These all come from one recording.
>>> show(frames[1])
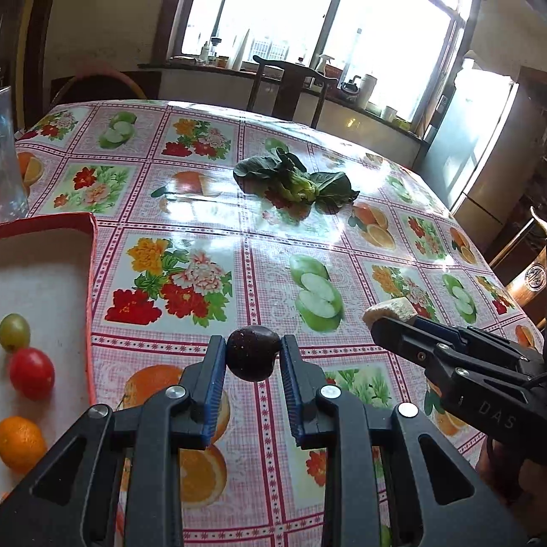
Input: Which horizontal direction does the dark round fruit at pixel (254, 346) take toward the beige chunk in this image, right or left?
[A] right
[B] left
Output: A
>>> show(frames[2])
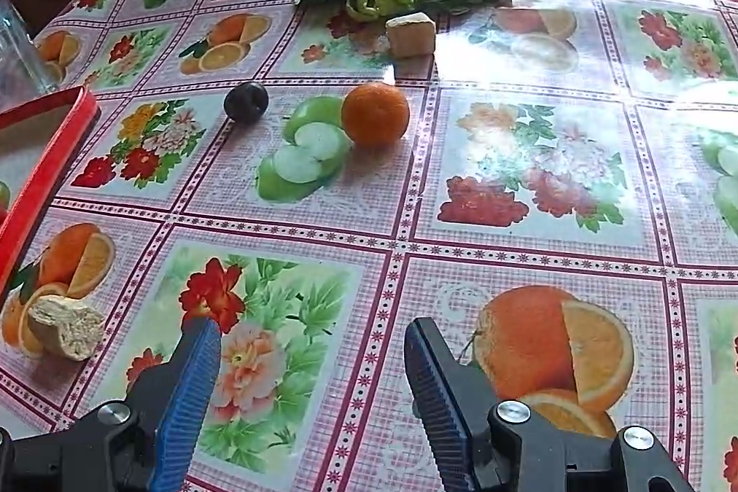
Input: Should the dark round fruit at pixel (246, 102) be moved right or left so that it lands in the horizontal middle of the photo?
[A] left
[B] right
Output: B
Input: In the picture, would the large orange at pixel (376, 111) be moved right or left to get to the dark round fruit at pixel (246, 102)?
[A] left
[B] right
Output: A
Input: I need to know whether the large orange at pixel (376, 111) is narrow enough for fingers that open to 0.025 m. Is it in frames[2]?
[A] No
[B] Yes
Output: A
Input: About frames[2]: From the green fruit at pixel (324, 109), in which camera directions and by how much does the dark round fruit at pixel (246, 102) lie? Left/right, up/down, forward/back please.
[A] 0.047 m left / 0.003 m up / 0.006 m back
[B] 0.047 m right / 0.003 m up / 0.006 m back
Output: A
